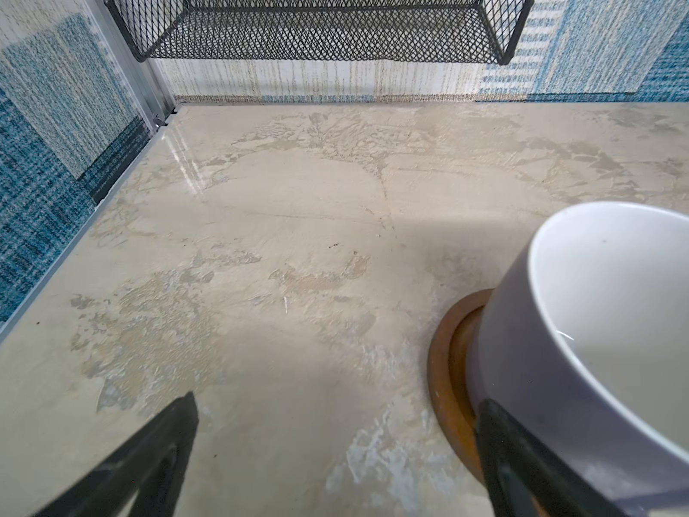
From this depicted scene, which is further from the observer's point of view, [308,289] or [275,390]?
[308,289]

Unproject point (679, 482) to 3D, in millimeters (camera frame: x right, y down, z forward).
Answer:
(78, 48, 72)

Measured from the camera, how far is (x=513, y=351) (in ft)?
0.330

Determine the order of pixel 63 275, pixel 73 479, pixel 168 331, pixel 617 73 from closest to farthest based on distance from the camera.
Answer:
pixel 73 479, pixel 168 331, pixel 63 275, pixel 617 73

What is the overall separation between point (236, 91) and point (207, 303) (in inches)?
12.01

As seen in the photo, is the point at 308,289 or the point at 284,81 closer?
the point at 308,289

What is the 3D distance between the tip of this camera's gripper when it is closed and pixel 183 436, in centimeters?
4.5

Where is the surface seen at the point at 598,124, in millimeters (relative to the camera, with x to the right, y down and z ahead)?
(276, -137, 320)

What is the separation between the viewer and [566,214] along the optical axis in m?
0.111

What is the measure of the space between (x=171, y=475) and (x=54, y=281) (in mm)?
218

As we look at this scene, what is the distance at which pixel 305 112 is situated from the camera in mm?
349

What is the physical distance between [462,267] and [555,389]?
13.4 cm

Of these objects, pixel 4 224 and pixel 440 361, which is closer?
pixel 440 361

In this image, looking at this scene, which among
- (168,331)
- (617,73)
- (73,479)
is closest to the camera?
(73,479)

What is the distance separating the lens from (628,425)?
0.071 m

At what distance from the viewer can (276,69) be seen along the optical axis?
36.5 centimetres

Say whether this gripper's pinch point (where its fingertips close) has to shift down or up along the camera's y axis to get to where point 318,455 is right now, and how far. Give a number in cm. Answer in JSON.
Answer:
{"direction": "down", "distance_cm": 4.5}

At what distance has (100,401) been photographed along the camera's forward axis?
0.165 meters

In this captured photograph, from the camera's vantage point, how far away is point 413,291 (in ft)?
0.668

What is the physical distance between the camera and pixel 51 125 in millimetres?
275

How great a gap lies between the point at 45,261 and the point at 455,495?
389 mm

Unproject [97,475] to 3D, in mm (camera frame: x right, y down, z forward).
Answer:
(-53, 44, 62)

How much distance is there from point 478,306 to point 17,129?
1.337ft

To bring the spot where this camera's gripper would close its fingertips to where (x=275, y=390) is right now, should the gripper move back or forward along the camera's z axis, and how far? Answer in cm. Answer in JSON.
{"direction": "forward", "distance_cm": 7.2}

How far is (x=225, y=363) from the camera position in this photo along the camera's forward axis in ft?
0.579

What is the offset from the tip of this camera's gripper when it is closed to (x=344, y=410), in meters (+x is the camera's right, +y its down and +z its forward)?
(0.004, 0.029, 0.065)

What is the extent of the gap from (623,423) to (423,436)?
0.324ft
